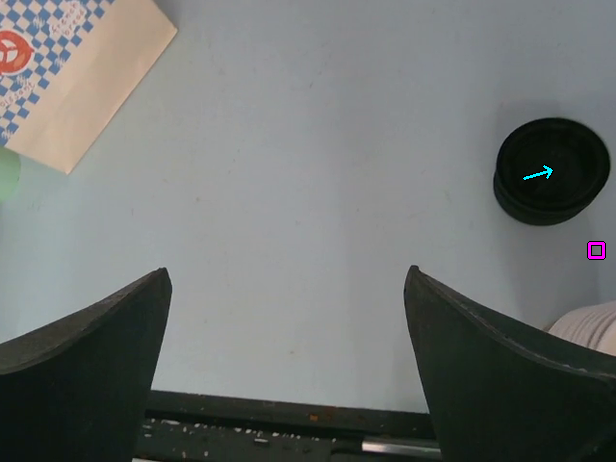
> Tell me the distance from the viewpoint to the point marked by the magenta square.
Around 42.6 cm
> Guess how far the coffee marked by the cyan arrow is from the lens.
Around 38.5 cm
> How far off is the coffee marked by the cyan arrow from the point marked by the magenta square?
Around 10.9 cm
